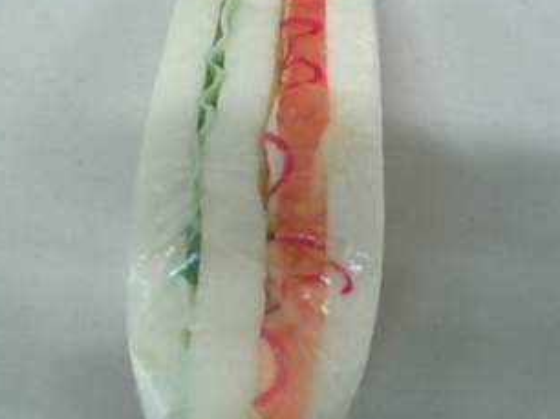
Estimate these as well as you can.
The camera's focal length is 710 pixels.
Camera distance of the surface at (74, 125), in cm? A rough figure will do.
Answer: 21 centimetres from the camera.
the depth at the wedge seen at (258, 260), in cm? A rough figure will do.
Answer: Maybe 12 centimetres.
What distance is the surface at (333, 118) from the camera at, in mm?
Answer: About 136 millimetres.
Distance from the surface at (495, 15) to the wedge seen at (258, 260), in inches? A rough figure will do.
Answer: Just about 5 inches.
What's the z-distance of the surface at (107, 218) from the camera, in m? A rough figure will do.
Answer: It's roughly 0.22 metres from the lens.
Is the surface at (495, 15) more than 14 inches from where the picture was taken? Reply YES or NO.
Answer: NO
